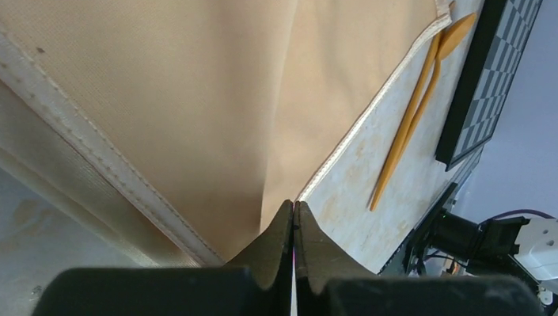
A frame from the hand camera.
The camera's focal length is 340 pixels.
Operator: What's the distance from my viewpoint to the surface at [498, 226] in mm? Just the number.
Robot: 472
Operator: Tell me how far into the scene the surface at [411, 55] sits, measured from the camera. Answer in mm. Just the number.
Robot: 236
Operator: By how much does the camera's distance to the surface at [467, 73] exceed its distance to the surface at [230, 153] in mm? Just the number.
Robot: 241
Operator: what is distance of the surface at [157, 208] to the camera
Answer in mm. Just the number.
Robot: 114
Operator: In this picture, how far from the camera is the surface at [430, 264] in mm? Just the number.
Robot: 561
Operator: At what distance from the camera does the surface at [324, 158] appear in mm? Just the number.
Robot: 194
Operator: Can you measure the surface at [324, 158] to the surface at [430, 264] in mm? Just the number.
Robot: 470
